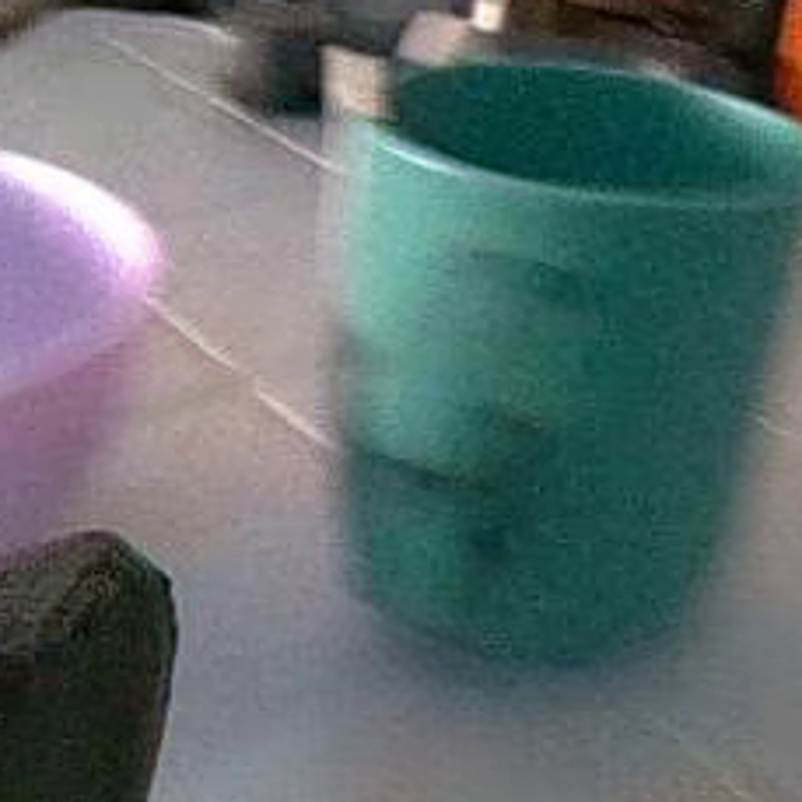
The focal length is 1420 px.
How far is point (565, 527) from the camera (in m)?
0.214
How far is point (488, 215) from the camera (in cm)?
19.2
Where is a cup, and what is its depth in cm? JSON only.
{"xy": [565, 236], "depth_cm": 18.9}
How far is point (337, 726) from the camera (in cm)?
23.5
